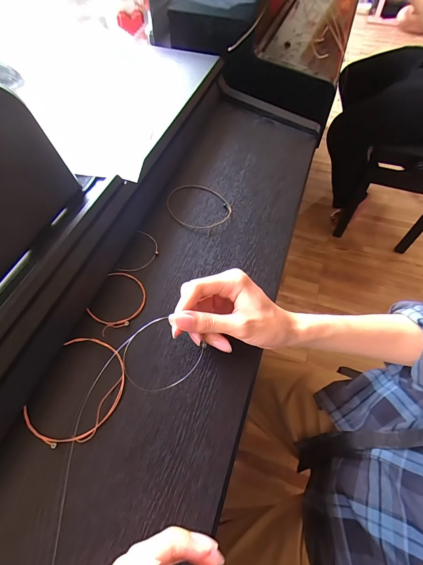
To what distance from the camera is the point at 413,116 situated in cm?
91.9

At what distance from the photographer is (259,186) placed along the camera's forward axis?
462 mm

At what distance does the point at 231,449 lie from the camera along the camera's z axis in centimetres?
27.9

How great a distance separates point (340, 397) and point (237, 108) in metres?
0.528

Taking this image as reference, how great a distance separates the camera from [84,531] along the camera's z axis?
0.759 feet

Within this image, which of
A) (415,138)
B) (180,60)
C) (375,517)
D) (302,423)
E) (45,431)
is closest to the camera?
(45,431)

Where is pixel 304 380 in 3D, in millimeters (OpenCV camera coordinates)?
(163, 173, 517)

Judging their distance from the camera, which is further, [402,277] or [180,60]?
[402,277]

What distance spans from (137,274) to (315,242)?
1146 millimetres

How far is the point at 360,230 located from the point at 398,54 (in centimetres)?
65.5

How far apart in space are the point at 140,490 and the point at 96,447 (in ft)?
0.173

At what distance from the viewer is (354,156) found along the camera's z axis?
105.1cm

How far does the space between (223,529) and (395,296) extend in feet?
3.511

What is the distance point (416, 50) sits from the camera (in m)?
1.018

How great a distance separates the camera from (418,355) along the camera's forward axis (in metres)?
0.323

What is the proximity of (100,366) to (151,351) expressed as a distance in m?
0.052

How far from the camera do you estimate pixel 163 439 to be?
0.891ft

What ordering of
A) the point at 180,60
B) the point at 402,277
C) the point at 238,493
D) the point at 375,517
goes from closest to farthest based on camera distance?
the point at 375,517 < the point at 180,60 < the point at 238,493 < the point at 402,277

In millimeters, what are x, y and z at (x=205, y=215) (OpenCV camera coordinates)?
(-9, -94, 411)

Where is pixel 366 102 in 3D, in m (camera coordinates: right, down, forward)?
(0.494, -0.574, 0.936)

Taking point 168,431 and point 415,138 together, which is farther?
point 415,138

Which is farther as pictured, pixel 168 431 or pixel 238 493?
pixel 238 493

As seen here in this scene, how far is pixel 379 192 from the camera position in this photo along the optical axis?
144.1 centimetres
